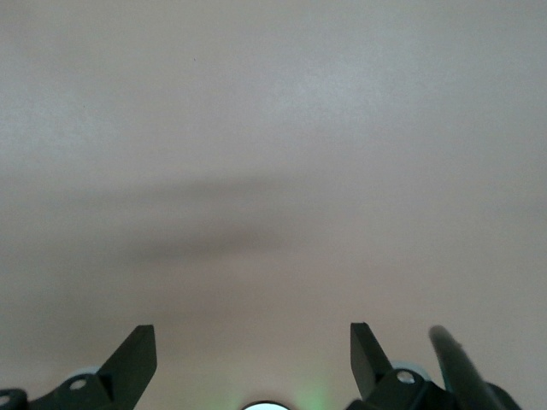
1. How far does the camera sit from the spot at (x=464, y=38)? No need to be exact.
~53 cm
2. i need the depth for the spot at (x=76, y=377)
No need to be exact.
~11 cm
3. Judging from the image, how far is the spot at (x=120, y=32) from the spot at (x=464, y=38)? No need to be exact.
~56 cm
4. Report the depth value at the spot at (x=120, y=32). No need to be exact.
~54 cm
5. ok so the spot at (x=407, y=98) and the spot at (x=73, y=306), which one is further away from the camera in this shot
the spot at (x=73, y=306)
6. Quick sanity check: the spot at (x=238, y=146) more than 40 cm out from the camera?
yes
